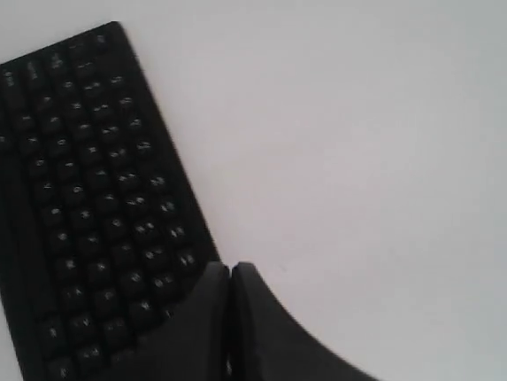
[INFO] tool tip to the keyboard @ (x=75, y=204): 207 millimetres
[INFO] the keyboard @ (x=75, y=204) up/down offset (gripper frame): 36 millimetres down
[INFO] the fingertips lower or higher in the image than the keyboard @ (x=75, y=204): lower
